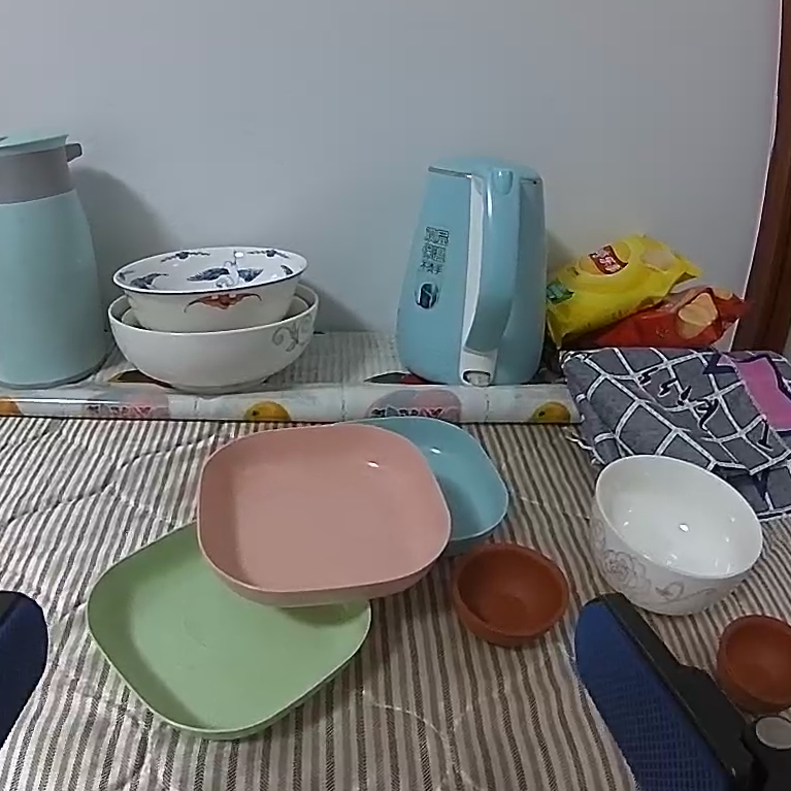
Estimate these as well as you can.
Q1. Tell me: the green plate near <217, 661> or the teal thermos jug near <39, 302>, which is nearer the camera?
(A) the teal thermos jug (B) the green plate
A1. B

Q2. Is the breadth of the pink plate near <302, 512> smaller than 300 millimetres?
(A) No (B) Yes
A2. B

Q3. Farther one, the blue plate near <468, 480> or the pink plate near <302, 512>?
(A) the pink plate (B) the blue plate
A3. B

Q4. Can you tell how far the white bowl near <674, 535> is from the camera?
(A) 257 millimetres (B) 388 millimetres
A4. B

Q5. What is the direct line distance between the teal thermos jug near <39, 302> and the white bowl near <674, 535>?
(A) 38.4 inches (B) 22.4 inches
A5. B

